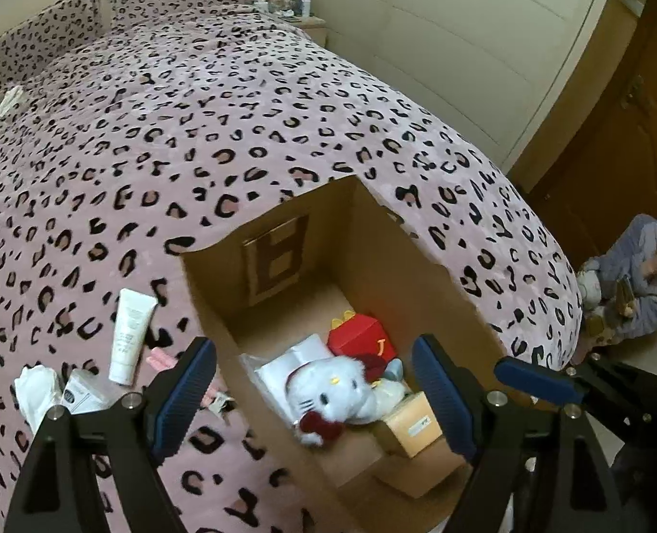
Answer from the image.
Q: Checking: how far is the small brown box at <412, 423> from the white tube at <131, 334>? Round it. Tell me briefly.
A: I get 29 cm.
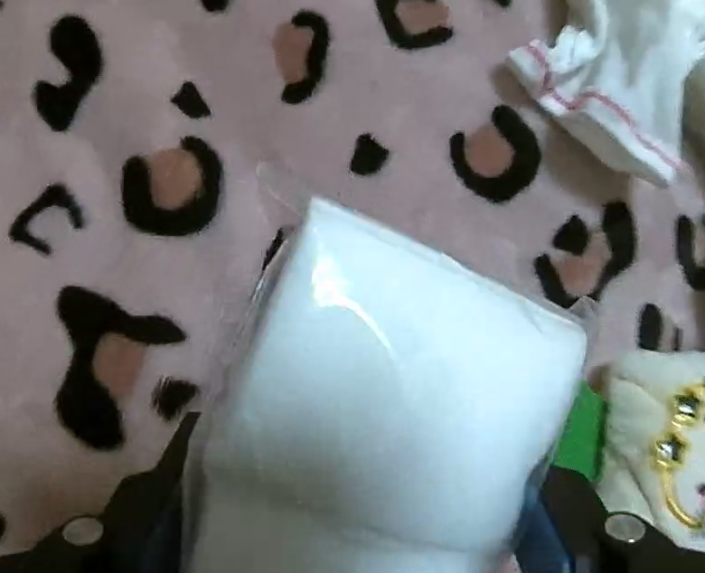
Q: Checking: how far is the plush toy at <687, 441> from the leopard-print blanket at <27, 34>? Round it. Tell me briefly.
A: I get 26 cm.
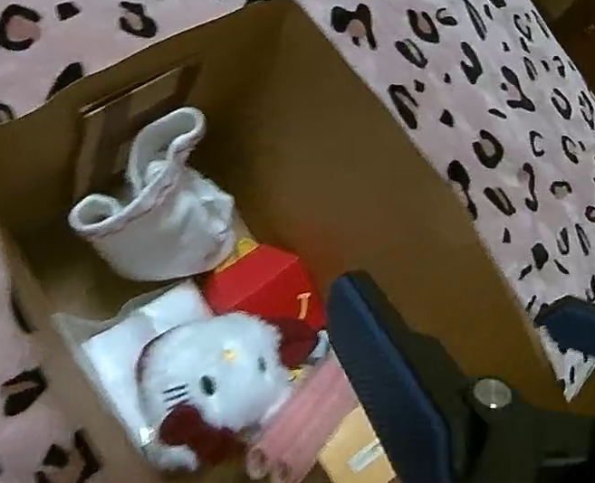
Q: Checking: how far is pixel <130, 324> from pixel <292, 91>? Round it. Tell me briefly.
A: I get 13 cm.
